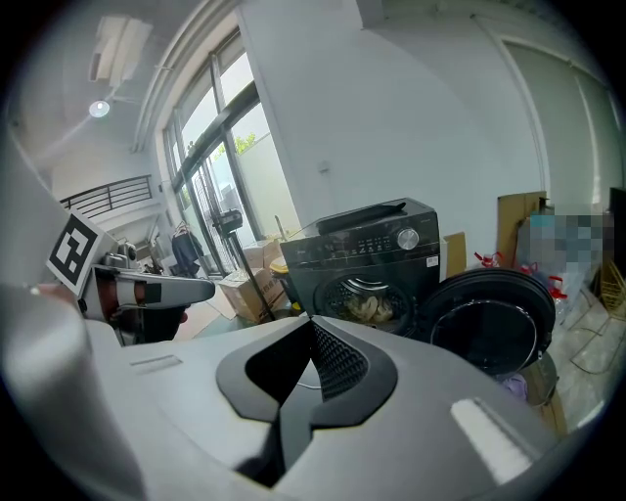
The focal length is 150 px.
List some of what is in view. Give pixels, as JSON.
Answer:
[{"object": "door", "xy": [489, 319]}]

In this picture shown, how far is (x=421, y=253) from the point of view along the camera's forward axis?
39.9cm

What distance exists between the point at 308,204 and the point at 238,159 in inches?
53.70

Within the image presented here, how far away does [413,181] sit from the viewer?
0.88m

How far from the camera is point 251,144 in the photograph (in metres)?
1.55

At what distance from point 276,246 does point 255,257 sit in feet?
0.88

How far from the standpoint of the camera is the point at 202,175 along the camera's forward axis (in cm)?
206.4

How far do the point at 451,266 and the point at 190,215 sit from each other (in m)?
4.32

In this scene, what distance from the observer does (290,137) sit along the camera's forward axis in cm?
109.7

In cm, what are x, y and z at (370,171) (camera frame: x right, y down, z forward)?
(40.9, -55.1, 97.6)

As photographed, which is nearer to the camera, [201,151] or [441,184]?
[441,184]

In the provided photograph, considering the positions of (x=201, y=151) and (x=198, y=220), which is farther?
(x=198, y=220)

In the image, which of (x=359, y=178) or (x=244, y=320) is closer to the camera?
(x=359, y=178)

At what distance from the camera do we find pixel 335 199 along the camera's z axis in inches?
45.75

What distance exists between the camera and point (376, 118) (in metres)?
0.80

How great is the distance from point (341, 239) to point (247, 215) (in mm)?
1861

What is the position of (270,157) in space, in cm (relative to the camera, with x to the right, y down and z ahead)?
(-50.5, -103.5, 150.9)

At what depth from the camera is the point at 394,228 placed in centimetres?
40.3
